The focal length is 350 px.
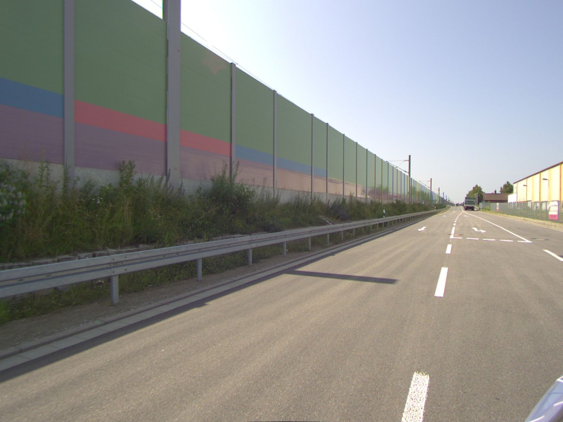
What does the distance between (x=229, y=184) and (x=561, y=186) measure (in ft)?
213

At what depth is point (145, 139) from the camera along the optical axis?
32.8 feet

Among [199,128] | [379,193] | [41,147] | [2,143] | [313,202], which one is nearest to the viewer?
[2,143]

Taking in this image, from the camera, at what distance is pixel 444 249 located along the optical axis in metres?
11.7

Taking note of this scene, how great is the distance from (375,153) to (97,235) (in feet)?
107

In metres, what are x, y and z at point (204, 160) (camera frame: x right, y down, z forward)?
(-2.69, -1.72, 12.31)

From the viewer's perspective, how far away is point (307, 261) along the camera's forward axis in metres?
9.75

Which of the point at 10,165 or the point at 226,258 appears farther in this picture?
the point at 226,258

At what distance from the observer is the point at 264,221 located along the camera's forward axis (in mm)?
13603

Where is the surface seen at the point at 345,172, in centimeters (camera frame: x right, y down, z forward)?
(495, -290, 2687)

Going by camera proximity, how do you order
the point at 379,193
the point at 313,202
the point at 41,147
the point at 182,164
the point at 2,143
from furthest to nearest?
1. the point at 379,193
2. the point at 313,202
3. the point at 182,164
4. the point at 41,147
5. the point at 2,143

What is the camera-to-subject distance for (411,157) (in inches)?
2479

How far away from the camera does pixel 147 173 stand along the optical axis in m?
10.1

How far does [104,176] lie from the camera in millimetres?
8855

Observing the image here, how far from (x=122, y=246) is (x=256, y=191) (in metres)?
6.12

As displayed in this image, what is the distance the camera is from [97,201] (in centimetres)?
811

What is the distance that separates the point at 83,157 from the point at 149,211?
193 centimetres

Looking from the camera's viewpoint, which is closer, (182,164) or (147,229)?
(147,229)

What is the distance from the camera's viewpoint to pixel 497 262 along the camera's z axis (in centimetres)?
902

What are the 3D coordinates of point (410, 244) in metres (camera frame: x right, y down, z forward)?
(5.00, 1.26, 13.48)

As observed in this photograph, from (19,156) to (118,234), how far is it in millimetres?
2383

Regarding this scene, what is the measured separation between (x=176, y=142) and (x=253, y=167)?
4.67m

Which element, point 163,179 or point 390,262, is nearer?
point 390,262
